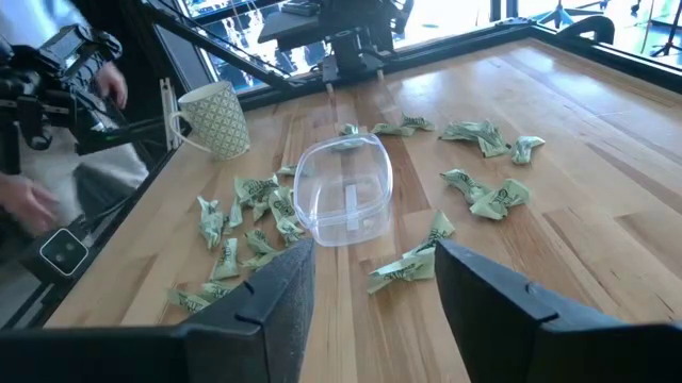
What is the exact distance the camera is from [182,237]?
1.321 ft

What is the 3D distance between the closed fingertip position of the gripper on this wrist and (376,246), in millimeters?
213

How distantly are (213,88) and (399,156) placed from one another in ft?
1.060

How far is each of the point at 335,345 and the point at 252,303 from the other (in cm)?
20.5

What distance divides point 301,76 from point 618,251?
2.071 ft

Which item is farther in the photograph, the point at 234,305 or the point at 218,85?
the point at 218,85

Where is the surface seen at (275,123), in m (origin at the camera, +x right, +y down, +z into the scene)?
(-0.124, -0.125, 0.622)

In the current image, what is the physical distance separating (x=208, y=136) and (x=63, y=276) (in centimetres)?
25.2

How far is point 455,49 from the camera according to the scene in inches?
26.83

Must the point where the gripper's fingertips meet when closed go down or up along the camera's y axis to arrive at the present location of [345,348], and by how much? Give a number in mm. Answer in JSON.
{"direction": "down", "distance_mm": 93}

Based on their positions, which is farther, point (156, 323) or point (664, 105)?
point (664, 105)

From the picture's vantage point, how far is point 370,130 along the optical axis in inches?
20.23

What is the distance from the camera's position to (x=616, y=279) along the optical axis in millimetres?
238

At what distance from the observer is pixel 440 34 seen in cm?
74.6

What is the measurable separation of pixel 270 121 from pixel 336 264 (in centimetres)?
40.3

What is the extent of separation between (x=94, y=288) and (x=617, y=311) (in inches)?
18.38

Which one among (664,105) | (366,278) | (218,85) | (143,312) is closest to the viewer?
(366,278)

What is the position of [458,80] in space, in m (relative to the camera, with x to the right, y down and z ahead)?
(0.195, -0.192, 0.585)

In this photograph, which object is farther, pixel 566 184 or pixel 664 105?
pixel 664 105

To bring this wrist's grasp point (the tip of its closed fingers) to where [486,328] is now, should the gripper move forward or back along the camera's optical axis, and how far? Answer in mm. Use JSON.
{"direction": "back", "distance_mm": 34}

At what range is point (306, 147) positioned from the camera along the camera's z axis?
0.518 m

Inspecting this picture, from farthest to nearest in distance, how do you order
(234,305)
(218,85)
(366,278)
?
1. (218,85)
2. (366,278)
3. (234,305)

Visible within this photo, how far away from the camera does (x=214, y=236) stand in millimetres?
377

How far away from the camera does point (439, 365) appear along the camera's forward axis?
22.1cm

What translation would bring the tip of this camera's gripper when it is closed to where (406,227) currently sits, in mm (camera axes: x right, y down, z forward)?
(49, 14, 221)

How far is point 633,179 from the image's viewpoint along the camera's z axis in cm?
30.9

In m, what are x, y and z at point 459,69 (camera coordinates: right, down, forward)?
(0.210, -0.224, 0.624)
